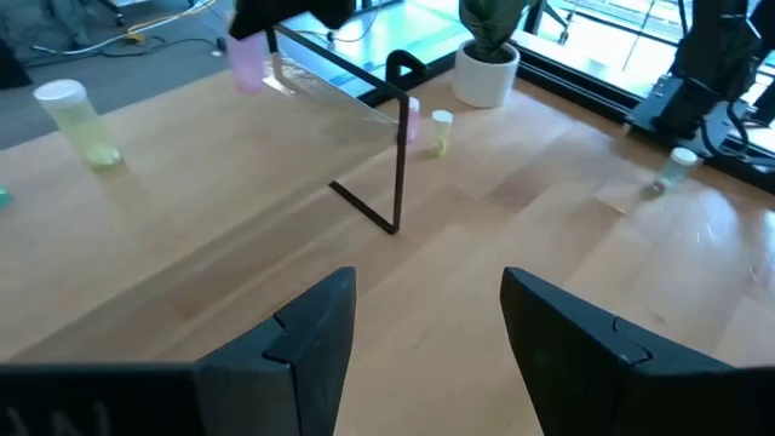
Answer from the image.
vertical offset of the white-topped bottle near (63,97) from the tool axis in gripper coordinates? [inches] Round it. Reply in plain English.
The TCP, moving up or down in the gripper frame to center on the white-topped bottle near (63,97), needs to go 2 in up.
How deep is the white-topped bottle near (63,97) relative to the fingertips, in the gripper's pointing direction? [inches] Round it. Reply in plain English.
Only counting the approach direction, the white-topped bottle near (63,97) is forward of the fingertip plane by 7 in.
